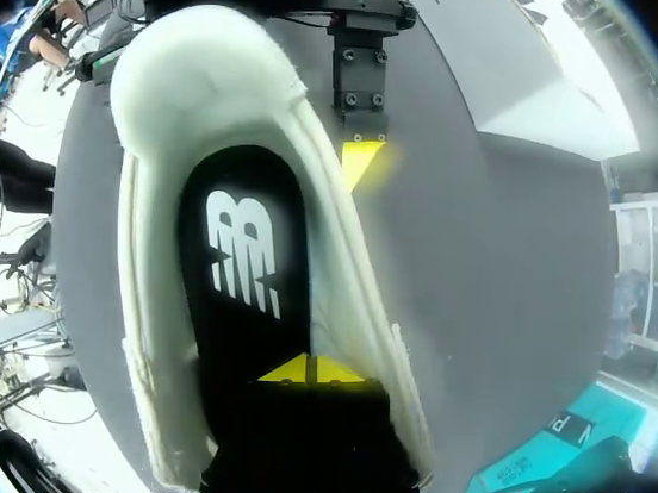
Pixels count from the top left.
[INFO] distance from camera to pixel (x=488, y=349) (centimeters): 16
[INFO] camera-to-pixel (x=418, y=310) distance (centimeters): 16
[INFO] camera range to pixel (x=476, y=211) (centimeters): 16
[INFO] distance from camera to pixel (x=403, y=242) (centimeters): 16
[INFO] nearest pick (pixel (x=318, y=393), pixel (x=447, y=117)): pixel (x=318, y=393)
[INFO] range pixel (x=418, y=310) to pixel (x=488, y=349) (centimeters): 8
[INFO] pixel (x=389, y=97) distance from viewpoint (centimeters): 16
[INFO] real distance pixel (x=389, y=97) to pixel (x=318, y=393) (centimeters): 18
